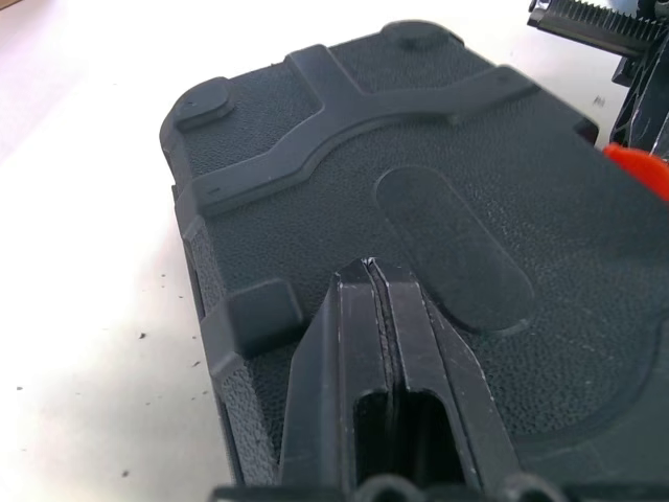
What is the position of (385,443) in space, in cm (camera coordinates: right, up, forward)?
(0.7, -2.8, 6.1)

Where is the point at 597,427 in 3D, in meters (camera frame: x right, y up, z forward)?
(0.051, -0.034, 0.080)

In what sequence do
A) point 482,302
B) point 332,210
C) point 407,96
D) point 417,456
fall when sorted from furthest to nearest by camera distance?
point 407,96, point 332,210, point 482,302, point 417,456

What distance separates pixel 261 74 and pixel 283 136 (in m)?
0.042

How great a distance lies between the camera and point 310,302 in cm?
10.0

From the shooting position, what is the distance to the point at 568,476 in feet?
0.249

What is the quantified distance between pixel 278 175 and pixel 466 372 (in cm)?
8.5

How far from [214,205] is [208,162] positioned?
0.023 meters

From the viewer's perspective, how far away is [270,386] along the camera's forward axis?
0.293 feet

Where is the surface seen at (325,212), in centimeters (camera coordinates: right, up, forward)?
(-0.3, 1.1, 11.7)

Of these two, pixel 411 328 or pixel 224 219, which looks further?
pixel 224 219

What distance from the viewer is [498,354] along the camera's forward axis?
0.090 metres

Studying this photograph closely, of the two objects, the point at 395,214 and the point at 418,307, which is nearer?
the point at 418,307

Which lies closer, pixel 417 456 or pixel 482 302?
pixel 417 456

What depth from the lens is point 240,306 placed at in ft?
0.330

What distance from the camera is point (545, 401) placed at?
8.4cm

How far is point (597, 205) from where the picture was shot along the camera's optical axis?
11.0 centimetres

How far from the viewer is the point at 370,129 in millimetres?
134

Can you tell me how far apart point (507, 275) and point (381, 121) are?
0.066m

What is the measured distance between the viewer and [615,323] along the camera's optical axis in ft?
0.302

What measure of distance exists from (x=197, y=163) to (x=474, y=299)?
0.099m

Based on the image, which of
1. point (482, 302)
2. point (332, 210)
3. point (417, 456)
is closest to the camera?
point (417, 456)
